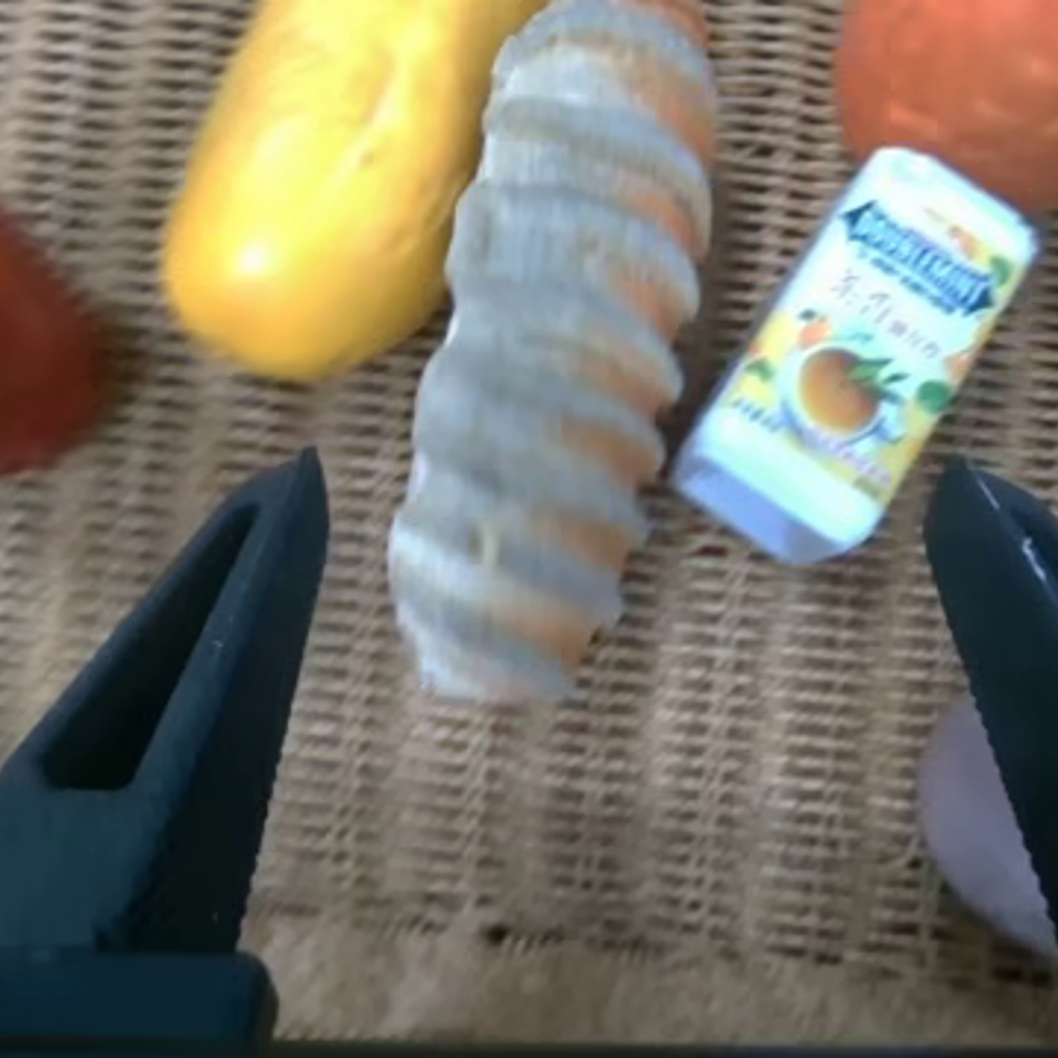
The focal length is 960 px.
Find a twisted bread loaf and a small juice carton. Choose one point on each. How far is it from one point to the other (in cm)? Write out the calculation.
Twisted bread loaf: pixel (548, 383), depth: about 17.0 cm
Small juice carton: pixel (856, 351), depth: about 19.5 cm
Offset in the image plane: about 6.4 cm
Depth offset = 19.5 - 17.0 = 2.5 cm
Straight-line distance = sqrt(offset in the image plane^2 + depth offset^2) = sqrt(6.4^2 + 2.5^2) = 6.9 cm
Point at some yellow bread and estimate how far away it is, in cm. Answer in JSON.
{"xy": [327, 177], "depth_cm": 17.9}
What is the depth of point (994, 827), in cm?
19.4
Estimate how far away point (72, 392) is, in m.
0.207
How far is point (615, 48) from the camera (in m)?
0.170
